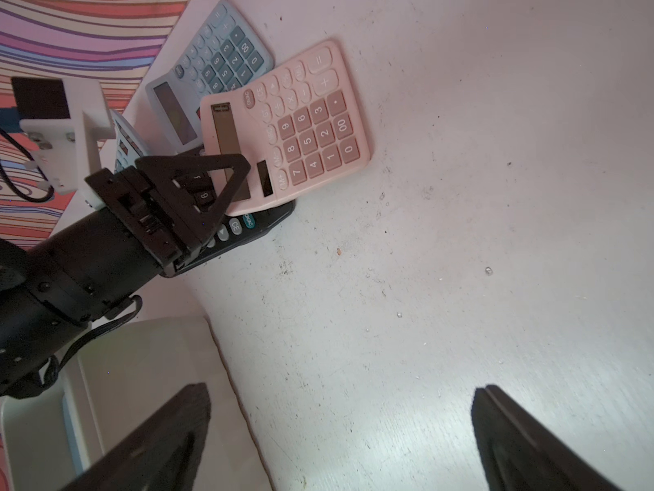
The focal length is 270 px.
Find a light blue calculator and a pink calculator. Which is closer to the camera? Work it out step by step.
Light blue calculator: at (227, 58), depth ≈ 31.5 cm
Pink calculator: at (290, 121), depth ≈ 26.7 cm
Depths: 26.7 < 31.5
Closer: pink calculator
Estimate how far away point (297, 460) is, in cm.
29.3
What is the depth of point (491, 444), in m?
0.080
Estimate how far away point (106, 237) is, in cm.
18.4
